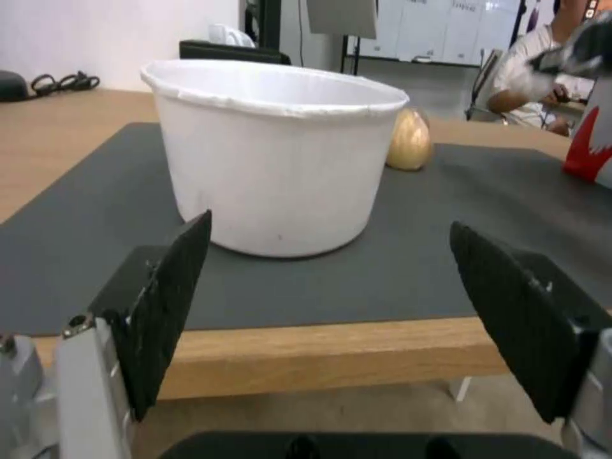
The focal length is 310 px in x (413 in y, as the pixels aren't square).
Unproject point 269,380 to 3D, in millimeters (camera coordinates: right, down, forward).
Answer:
(-22, 68, 191)

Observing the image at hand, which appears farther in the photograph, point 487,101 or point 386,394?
point 487,101

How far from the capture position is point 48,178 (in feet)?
1.091

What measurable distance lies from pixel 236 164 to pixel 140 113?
0.470 meters

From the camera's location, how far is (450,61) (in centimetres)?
287.0

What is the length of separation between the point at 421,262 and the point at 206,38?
683mm

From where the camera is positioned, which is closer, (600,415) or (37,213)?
(600,415)

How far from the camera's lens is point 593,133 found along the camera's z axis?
49.9cm

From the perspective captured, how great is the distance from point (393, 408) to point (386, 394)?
5.1cm

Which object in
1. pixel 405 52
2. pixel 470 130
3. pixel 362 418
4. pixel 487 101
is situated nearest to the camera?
pixel 470 130

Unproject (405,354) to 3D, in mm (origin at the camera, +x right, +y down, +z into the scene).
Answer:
(65, 60, 201)

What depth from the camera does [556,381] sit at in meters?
0.080

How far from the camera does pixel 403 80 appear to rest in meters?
3.026

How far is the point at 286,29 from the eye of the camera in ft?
9.068

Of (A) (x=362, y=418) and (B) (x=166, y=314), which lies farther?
(A) (x=362, y=418)

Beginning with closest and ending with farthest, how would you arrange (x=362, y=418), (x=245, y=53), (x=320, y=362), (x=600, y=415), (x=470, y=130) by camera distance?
(x=600, y=415) < (x=320, y=362) < (x=245, y=53) < (x=470, y=130) < (x=362, y=418)

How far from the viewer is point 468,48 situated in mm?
2864

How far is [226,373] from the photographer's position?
0.185m

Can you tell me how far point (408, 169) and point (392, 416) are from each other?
86.5cm

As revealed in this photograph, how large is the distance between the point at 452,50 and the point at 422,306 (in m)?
3.189

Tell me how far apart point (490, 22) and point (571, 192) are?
3049 mm

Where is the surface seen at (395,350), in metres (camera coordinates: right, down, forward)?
(0.058, 0.057, 0.198)

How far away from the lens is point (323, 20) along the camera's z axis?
192.1 cm
